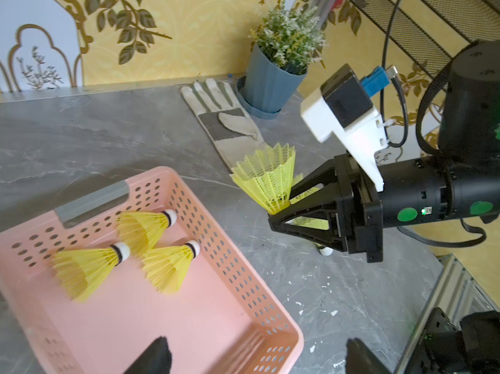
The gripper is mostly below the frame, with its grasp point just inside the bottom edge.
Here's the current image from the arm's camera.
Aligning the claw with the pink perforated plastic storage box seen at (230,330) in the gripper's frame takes 3.3 cm left and 21.7 cm down.
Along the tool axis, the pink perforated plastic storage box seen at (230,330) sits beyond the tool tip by 18.5 cm.
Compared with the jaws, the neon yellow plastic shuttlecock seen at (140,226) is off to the left.
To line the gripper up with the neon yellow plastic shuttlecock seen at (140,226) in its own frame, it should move 15.2 cm left and 7.7 cm down.
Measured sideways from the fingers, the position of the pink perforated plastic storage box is 3.3 cm left.
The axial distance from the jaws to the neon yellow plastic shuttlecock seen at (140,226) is 22.5 cm.
